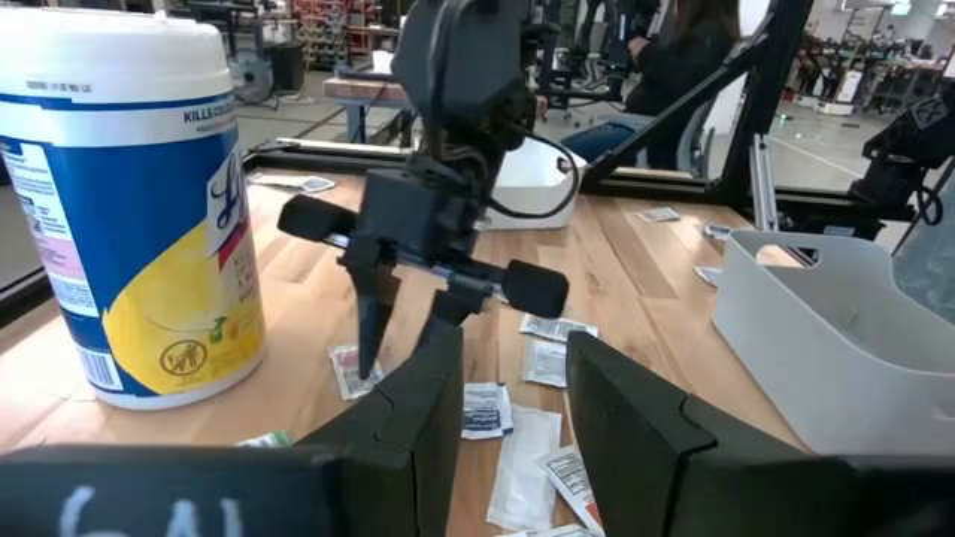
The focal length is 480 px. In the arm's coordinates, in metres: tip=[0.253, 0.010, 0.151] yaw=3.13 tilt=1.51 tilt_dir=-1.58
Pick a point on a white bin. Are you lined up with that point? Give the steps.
White bin: pixel (843, 349)
Where the gripper would land if lowered vertically: below the picture
Gap right in the picture ≈ 0.199 m
Gap up in the picture ≈ 0.139 m
Picture right, in the arm's axes = (cos(yaw), sin(yaw)) = (cos(3.13), sin(3.13)) = (-1.000, 0.012)
Picture up, in the arm's axes = (-sin(yaw), cos(yaw)) = (-0.012, -1.000)
Move = gap right * picture right + gap up * picture up = 0.199 * (-1.000, 0.012) + 0.139 * (-0.012, -1.000) = (-0.201, -0.137) m
Target = tip + move = (0.253, 0.010) + (-0.201, -0.137) = (0.052, -0.127) m
Length of the move = sqrt((-0.201)^2 + (-0.137)^2) = 0.243 m
Lined up (within 0.02 m)? 0.243 >= 0.02, so no
